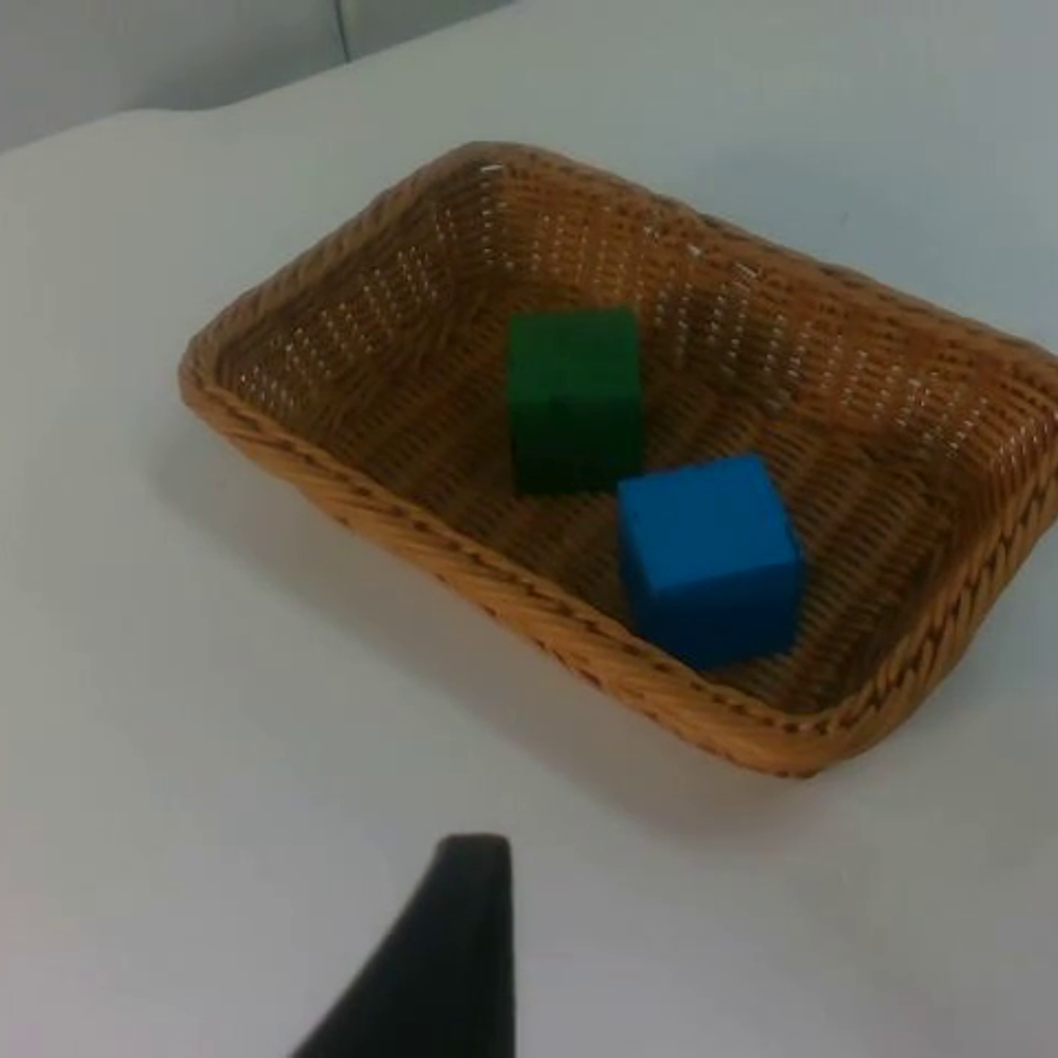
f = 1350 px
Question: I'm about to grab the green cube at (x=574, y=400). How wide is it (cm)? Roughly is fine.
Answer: 5 cm

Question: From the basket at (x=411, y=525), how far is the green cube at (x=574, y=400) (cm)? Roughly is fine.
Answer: 8 cm

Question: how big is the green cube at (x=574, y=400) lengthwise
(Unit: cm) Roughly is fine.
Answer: 7 cm

